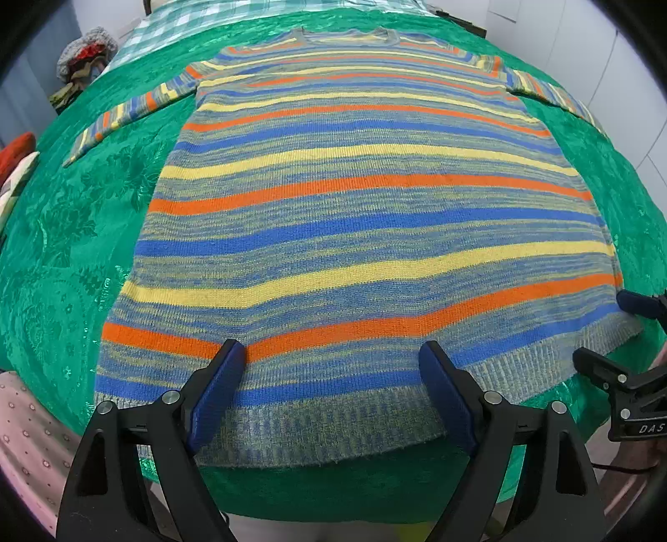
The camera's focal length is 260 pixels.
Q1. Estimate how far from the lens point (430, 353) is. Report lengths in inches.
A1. Point (430, 353) has a depth from the camera of 3.8 in.

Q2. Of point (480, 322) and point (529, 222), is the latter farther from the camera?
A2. yes

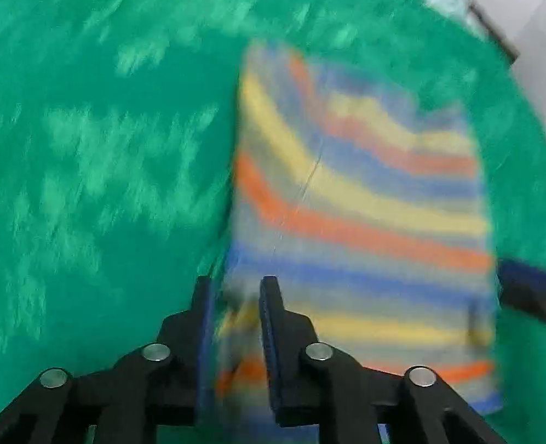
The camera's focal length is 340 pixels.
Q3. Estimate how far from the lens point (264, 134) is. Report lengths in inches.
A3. Point (264, 134) has a depth from the camera of 7.4 in.

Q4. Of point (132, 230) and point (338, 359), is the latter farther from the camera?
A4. no

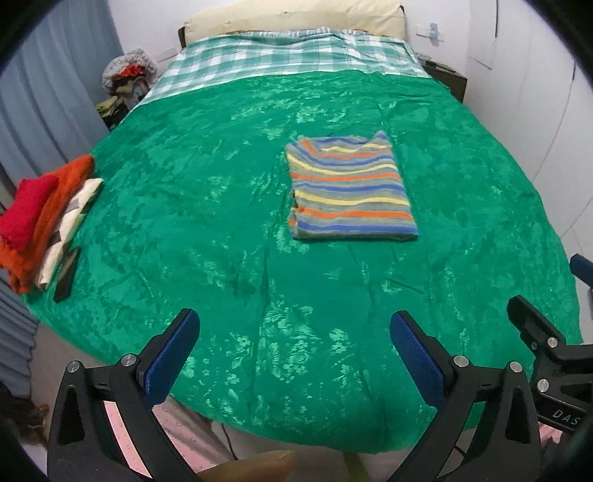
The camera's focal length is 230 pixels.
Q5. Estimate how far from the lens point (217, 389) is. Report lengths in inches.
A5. Point (217, 389) has a depth from the camera of 8.6 in.

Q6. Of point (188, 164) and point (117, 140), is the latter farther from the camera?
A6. yes

